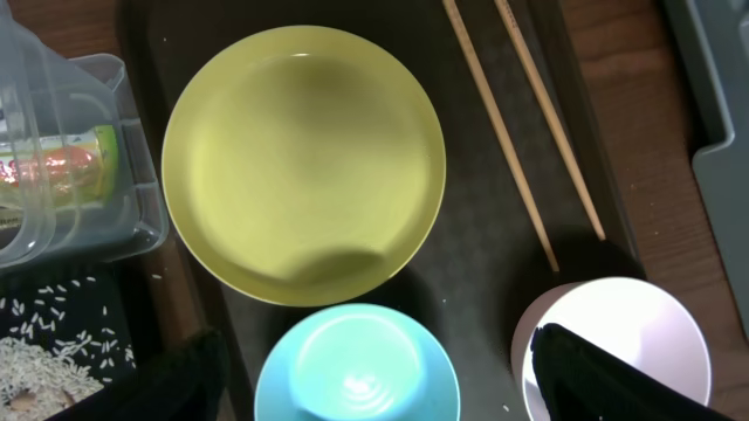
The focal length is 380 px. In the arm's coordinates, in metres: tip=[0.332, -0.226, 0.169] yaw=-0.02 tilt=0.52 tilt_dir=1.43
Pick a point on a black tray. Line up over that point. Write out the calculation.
Black tray: at (476, 274)
Spot straight below the gripper: (357, 275)
Offset right in the picture ≈ 0.085 m
Offset up in the picture ≈ 0.001 m
Picture right, in the arm's axes = (cos(yaw), sin(yaw)) = (cos(-0.02), sin(-0.02)) = (1.000, -0.020)
Picture up, in the arm's axes = (-sin(yaw), cos(yaw)) = (0.020, 1.000)
Move = offset right × picture right + offset up × picture up = 0.085 × (1.000, -0.020) + 0.001 × (0.020, 1.000) = (0.085, -0.001) m
Target = tip + move = (0.332, -0.226) + (0.085, -0.001) = (0.417, -0.227) m
Length of the move = √(0.085² + (-0.001)²) = 0.085 m
Lined up already (within 0.02 m)? 0.085 ≥ 0.02, so no
